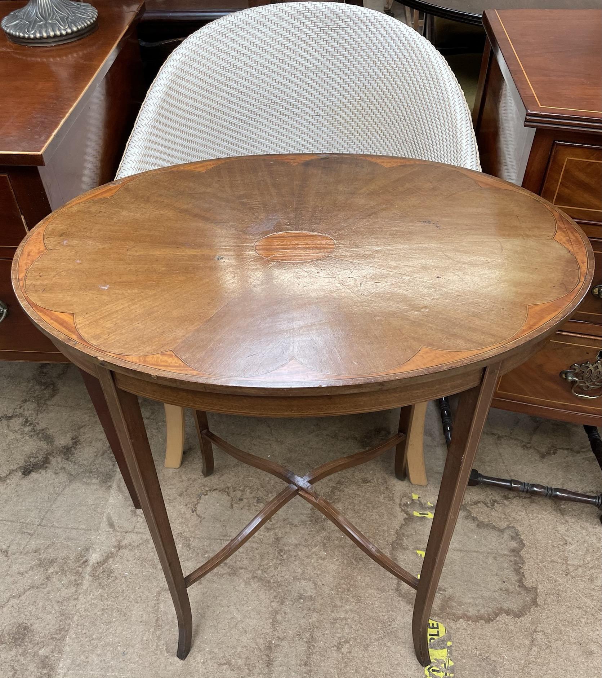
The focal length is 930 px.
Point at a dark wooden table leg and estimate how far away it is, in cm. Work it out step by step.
Pixel: (450, 502)
Edge pixels: (418, 658), (487, 367)
Apparent size = √((487 − 418)² + (658 − 367)²) = 299 px
Real size ≈ 45.5 cm
Depth = focal length × real size ÷ apparent size = 930 × 45.5 ÷ 299 = 141.5 cm
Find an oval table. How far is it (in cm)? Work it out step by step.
Pixel: (301, 310)
Edge pixels: (29, 314), (582, 298)
Apparent size = √((582 − 29)² + (314 − 298)²) = 553 px
Real size ≈ 80.4 cm
Depth = focal length × real size ÷ apparent size = 930 × 80.4 ÷ 553 = 135.2 cm
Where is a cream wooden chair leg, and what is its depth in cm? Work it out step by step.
Pixel: (412, 445)
Edge pixels: (411, 483), (414, 405)
Apparent size = √((414 − 411)² + (483 − 405)²) = 78 px
Real size ≈ 16.0 cm
Depth = focal length × real size ÷ apparent size = 930 × 16.0 ÷ 78 = 190.8 cm
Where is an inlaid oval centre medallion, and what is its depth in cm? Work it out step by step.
Pixel: (294, 246)
Edge pixels: (255, 247), (336, 245)
Apparent size = √((336 − 255)² + (247 − 245)²) = 81 px
Real size ≈ 12.3 cm
Depth = focal length × real size ÷ apparent size = 930 × 12.3 ÷ 81 = 141.2 cm
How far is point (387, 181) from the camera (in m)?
1.58
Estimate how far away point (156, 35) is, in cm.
217.6
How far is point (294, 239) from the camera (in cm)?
143.5
